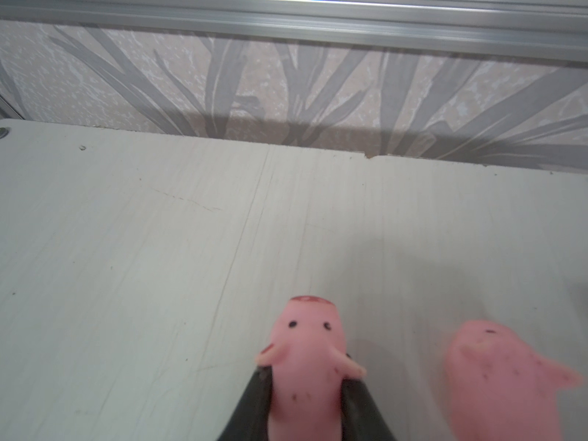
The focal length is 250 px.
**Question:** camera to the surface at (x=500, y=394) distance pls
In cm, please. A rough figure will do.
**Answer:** 8

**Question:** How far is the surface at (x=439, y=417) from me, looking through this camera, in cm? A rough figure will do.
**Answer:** 10

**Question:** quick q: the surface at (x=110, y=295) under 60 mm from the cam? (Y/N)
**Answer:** N

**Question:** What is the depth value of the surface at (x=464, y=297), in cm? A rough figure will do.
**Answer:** 12

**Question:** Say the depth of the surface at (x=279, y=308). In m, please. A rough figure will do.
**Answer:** 0.12

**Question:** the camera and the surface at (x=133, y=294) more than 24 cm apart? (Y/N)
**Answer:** N

